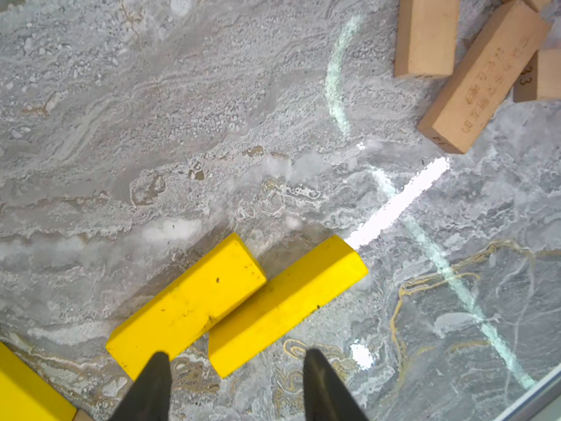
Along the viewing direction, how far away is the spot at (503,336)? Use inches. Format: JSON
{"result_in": 9.1}
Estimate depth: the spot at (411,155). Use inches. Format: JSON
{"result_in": 7.7}
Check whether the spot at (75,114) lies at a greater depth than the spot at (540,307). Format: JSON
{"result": false}
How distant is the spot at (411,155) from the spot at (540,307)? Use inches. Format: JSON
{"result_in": 5.0}
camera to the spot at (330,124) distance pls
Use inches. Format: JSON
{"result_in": 7.2}
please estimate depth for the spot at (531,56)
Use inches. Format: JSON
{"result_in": 7.3}
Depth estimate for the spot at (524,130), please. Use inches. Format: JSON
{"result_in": 8.1}
